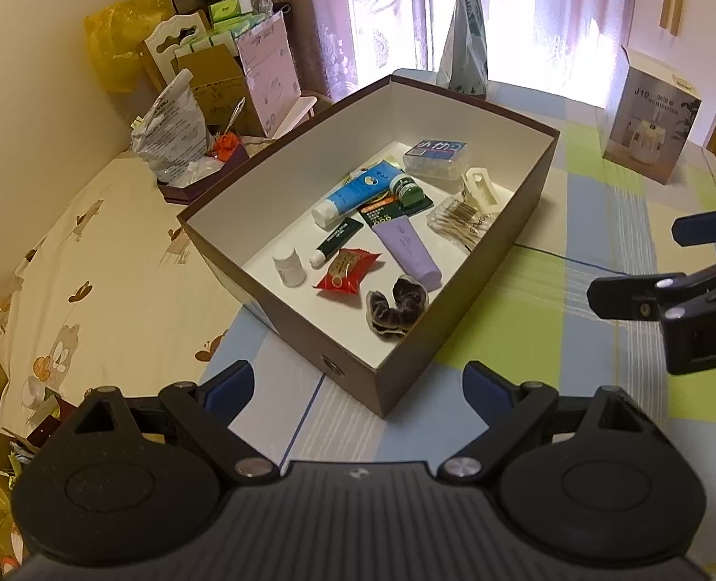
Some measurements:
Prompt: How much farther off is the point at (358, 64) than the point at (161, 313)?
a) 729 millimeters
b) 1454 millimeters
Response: a

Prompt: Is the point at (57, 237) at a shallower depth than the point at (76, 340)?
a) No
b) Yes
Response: a

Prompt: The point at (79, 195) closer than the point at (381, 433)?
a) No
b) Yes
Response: a

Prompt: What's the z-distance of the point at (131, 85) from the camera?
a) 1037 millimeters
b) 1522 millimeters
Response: a

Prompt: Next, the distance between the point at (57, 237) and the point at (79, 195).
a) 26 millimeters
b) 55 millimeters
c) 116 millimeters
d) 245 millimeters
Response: d

